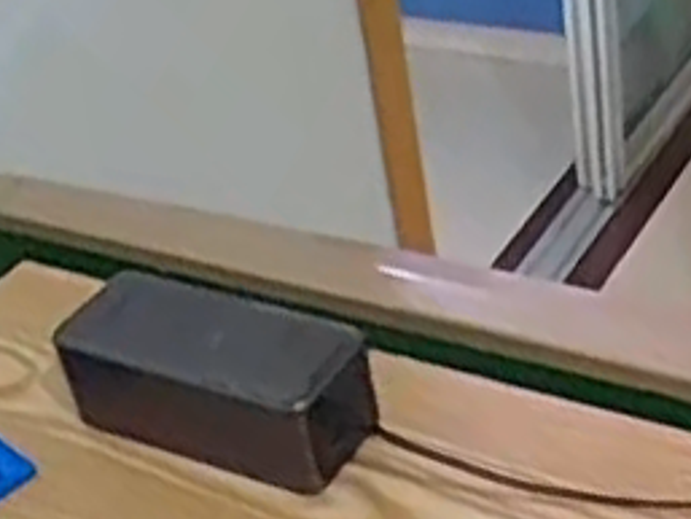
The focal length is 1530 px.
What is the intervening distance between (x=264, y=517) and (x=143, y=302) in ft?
0.37

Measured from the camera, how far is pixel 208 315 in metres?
0.65

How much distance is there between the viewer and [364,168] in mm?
1312

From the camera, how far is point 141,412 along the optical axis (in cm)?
64.6

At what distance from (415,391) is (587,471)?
0.288ft

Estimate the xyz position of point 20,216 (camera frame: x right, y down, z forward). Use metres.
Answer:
(-0.175, -0.023, 0.844)

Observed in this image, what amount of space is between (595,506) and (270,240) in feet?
0.88

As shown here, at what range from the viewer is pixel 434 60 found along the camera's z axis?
8.192 ft

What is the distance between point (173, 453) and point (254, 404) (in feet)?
0.20

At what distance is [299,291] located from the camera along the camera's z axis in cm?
73.6

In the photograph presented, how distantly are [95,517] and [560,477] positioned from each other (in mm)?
189

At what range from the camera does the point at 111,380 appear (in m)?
0.64

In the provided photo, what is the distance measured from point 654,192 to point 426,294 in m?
1.53

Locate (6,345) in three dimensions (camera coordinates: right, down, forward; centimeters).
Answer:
(-15.9, 4.1, 73.2)

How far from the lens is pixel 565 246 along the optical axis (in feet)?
7.06

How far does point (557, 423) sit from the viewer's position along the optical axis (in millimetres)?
625

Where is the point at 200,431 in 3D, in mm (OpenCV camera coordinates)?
(-59, 71, 633)

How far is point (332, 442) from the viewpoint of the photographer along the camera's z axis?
1.972ft
